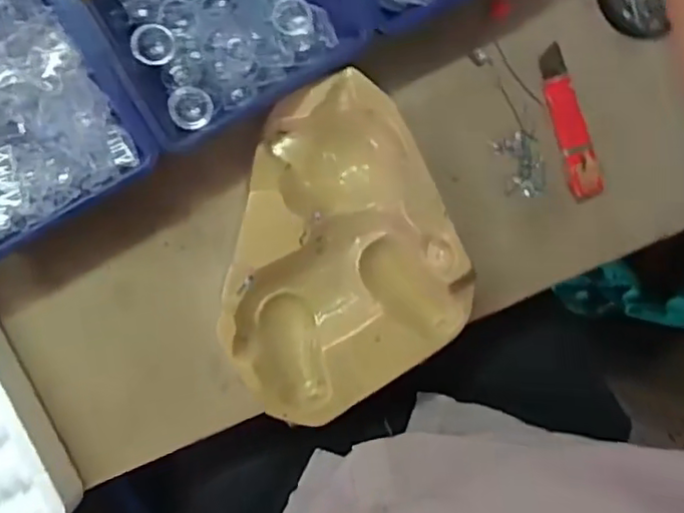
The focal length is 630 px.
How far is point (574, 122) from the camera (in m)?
0.431
